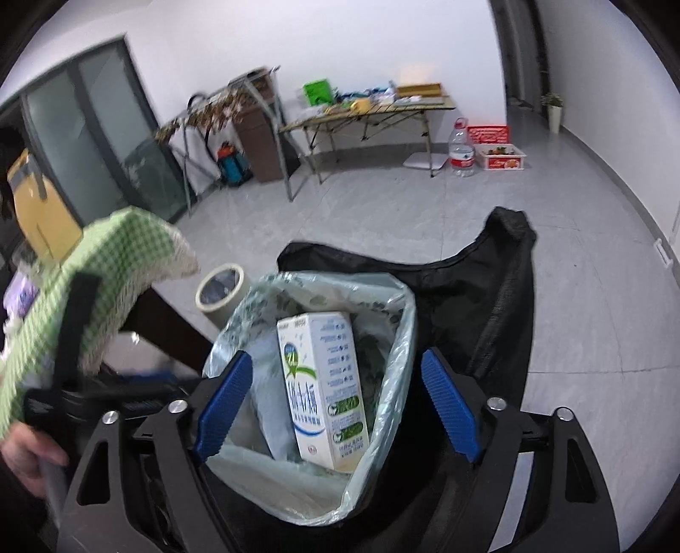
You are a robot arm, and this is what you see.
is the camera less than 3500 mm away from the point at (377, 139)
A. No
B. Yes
B. Yes
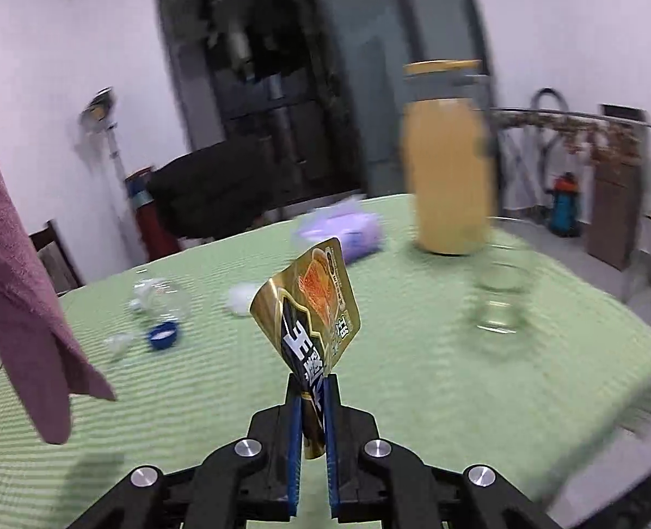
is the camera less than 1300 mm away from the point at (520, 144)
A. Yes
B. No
B. No
